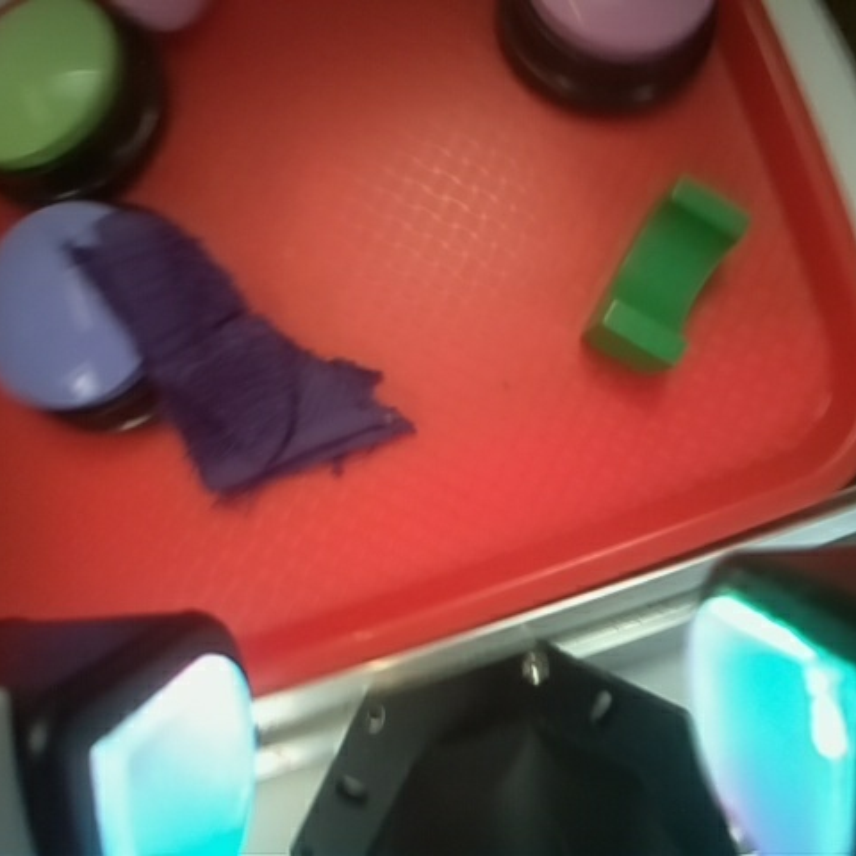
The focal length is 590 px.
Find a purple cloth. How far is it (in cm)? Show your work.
Pixel: (261, 409)
Opposite edges: (173, 224), (314, 464)
Size in the image = √((314 − 173)² + (464 − 224)²) = 278 px
True size ≈ 9.2 cm
Distance from the camera = focal length × true size ÷ size in the image = 590 × 9.2 ÷ 278 = 19.5 cm
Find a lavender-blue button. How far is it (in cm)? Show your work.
Pixel: (54, 346)
Opposite edges: (32, 214), (70, 412)
Size in the image = √((70 − 32)² + (412 − 214)²) = 202 px
True size ≈ 6.8 cm
Distance from the camera = focal length × true size ÷ size in the image = 590 × 6.8 ÷ 202 = 19.9 cm
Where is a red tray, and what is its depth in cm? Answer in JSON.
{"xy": [430, 223], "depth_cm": 22.5}
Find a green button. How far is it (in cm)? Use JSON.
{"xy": [34, 84], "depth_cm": 19.0}
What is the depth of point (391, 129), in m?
0.225
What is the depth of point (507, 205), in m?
0.226
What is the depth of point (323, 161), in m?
0.224
